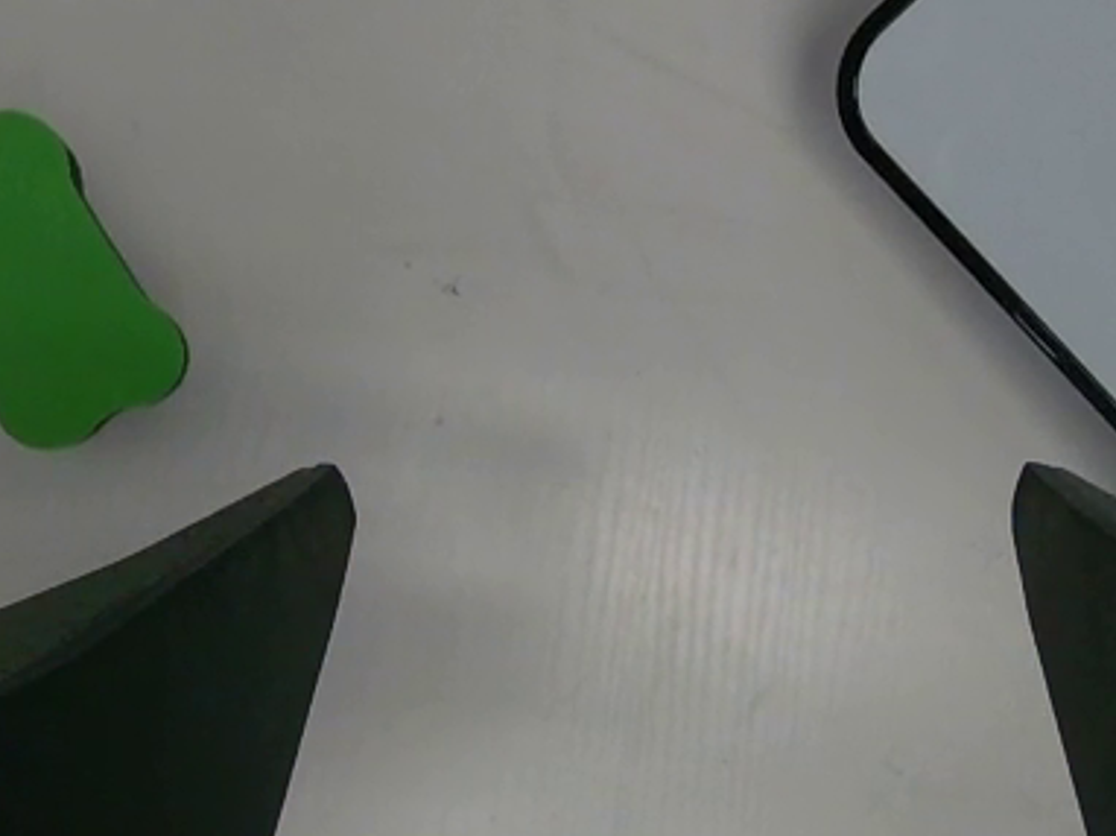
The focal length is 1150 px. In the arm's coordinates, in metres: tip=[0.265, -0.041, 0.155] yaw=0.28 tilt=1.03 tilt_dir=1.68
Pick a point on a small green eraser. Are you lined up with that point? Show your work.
Small green eraser: at (27, 279)
Where the gripper would land if lowered straight down: (529, 494)
Error right in the picture ≈ -0.114 m
Error up in the picture ≈ 0.046 m
Picture right, in the arm's axes = (cos(yaw), sin(yaw)) = (cos(0.28), sin(0.28)) = (0.961, 0.276)
Picture up, in the arm's axes = (-sin(yaw), cos(yaw)) = (-0.276, 0.961)
Move = error right × picture right + error up × picture up = -0.114 × (0.961, 0.276) + 0.046 × (-0.276, 0.961) = (-0.122, 0.013) m
Target = tip + move = (0.265, -0.041) + (-0.122, 0.013) = (0.143, -0.028) m
Distance to move = √((-0.122)² + 0.013²) = 0.123 m
Lined up (within 0.02 m)? 0.123 ≥ 0.02, so no
